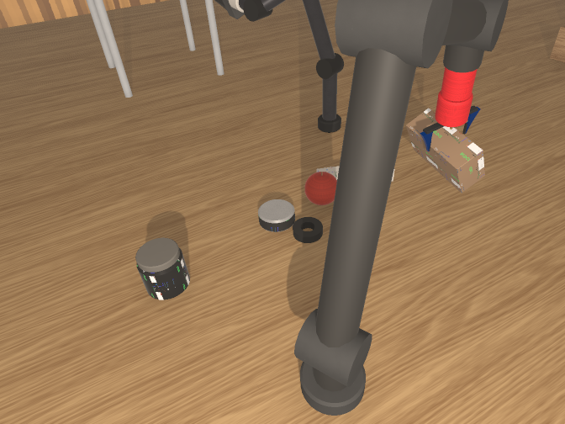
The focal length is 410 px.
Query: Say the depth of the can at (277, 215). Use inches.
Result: roughly 36.1in
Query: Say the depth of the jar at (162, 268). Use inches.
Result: roughly 29.3in
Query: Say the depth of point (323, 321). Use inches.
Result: roughly 20.8in
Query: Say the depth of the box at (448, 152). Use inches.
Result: roughly 29.8in
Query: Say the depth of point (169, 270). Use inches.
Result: roughly 29.6in
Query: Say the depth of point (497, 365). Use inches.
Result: roughly 25.5in
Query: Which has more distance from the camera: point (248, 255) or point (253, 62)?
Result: point (253, 62)
